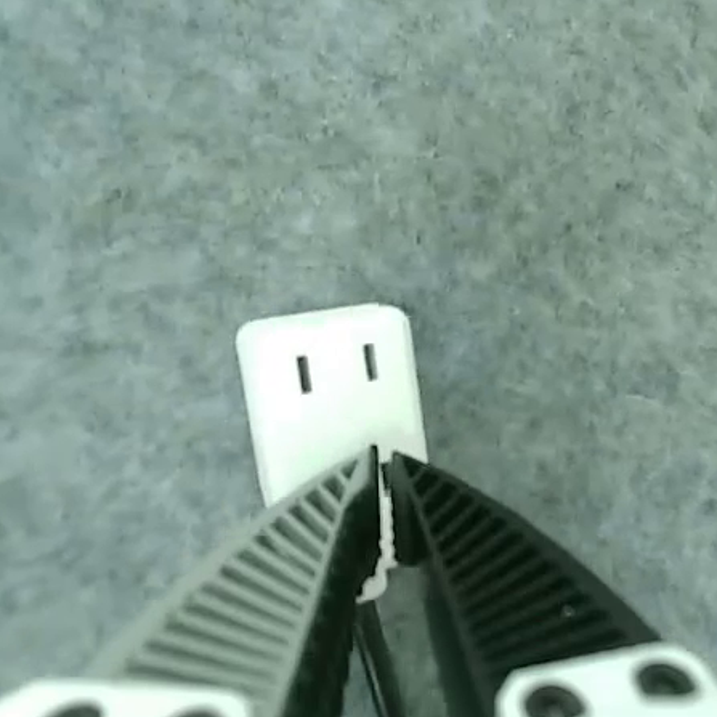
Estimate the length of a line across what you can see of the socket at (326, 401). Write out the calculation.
Physical size: about 3.3 cm
Opposite edges: (247, 414), (418, 386)
Size in pixels = sqrt((418 - 247)^2 + (414 - 386)^2) = 173 px
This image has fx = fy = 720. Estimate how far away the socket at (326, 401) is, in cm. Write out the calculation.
Depth = focal length * physical size / size in pixels = 720 * 3.3 / 173 = 13.7 cm
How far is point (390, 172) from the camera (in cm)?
16.3
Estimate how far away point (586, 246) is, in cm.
18.0
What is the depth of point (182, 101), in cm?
14.7
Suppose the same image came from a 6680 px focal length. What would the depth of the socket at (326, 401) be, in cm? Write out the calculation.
Depth = focal length * physical size / size in pixels = 6680 * 3.3 / 173 = 127.4 cm
